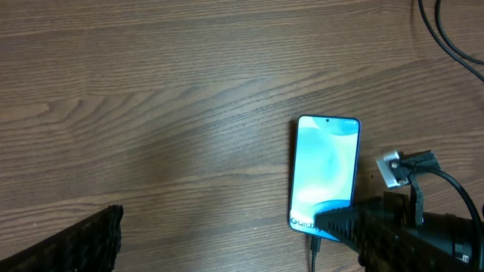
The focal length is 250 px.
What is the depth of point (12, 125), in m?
0.295
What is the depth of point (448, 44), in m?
0.386
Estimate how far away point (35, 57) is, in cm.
30.1
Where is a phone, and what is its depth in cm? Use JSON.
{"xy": [328, 133], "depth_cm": 32.0}
